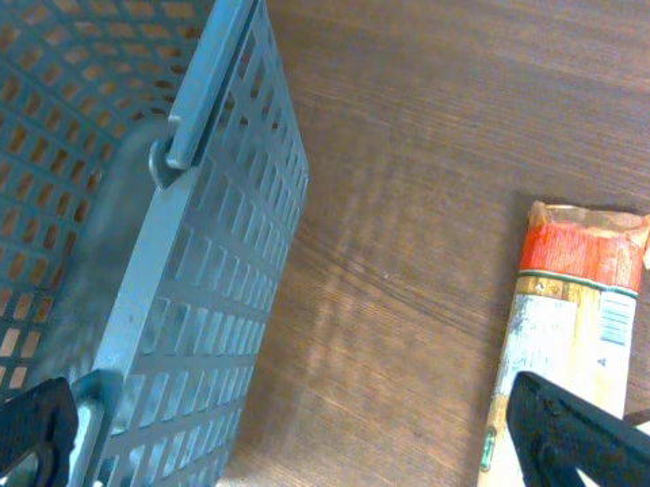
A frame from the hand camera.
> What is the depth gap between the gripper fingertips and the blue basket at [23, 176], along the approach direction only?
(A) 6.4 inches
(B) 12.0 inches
B
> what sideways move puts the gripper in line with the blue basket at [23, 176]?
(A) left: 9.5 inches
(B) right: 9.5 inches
A
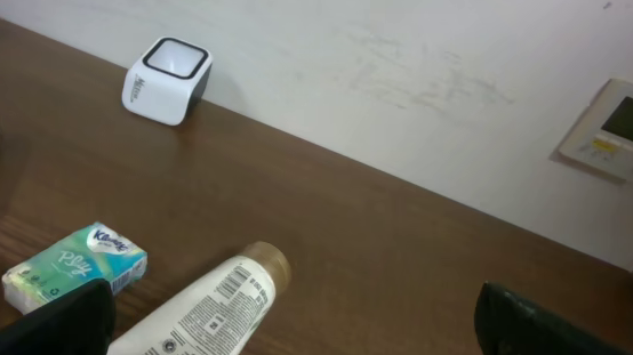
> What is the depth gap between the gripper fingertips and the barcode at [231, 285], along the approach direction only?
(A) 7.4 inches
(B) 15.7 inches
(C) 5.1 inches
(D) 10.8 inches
C
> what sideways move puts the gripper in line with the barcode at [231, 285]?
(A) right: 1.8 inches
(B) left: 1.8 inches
B
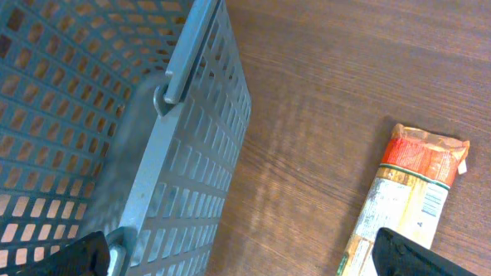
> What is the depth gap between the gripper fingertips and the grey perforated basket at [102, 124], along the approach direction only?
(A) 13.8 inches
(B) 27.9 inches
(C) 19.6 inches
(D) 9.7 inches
A
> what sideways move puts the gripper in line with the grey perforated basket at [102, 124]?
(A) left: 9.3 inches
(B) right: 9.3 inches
A
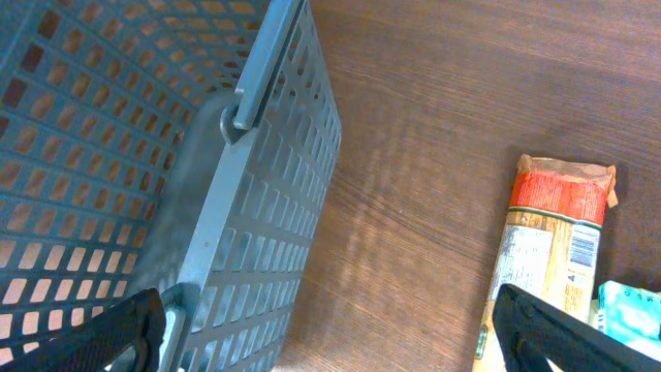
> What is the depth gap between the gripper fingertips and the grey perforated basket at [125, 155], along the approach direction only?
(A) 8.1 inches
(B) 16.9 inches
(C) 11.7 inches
C
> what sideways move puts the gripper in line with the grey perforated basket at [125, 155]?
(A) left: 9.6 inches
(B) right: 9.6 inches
A
